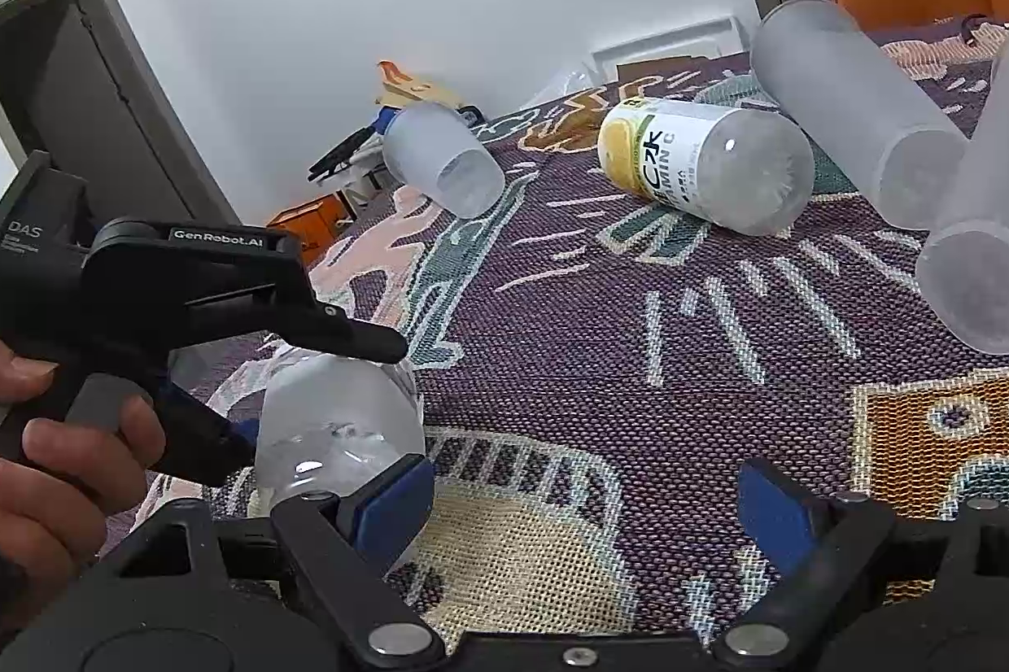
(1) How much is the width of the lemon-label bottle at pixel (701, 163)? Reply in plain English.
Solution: The real width of the lemon-label bottle at pixel (701, 163) is roughly 57mm.
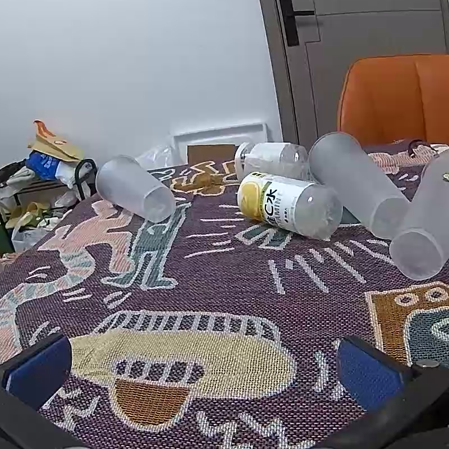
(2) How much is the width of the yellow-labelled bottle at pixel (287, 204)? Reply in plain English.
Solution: The real width of the yellow-labelled bottle at pixel (287, 204) is roughly 60mm.
